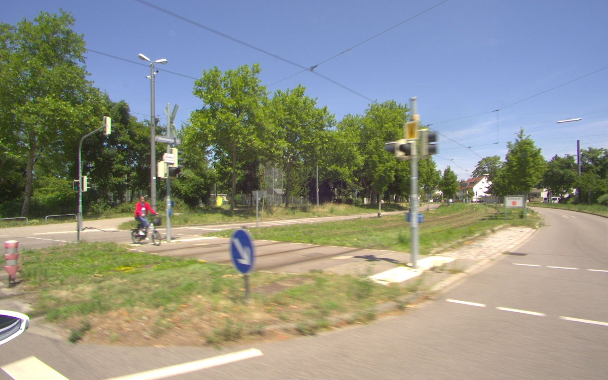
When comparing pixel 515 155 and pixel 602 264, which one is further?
pixel 515 155

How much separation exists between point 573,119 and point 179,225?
33.8 metres

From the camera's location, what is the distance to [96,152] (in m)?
28.6

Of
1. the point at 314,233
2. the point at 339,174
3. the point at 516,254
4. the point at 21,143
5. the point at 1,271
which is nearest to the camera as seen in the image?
the point at 1,271

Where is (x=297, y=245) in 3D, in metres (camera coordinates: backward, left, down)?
(-10.88, 0.25, 1.68)

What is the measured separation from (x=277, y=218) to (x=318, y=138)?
9233 mm

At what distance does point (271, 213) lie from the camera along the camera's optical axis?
31.3 meters

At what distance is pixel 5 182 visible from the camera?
31.1 metres

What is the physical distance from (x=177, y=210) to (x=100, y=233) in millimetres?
15527

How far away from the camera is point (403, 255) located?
28.8 ft

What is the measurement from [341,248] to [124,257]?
6.39 metres

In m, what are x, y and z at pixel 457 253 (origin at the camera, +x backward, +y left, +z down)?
(-9.18, -4.51, 1.63)

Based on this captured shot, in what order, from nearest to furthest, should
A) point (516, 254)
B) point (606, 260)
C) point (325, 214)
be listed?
1. point (606, 260)
2. point (516, 254)
3. point (325, 214)

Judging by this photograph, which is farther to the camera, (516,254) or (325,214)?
(325,214)

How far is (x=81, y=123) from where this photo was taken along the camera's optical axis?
73.0 ft

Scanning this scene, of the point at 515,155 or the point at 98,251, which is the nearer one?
the point at 98,251

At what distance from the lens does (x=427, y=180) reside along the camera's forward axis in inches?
1445

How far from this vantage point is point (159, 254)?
9103 millimetres

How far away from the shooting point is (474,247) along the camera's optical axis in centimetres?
1028

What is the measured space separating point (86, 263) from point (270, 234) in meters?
7.28

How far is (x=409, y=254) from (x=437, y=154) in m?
3.36

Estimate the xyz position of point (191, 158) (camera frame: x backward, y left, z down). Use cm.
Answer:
(-3545, 1292, -407)

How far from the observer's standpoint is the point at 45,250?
31.3 feet
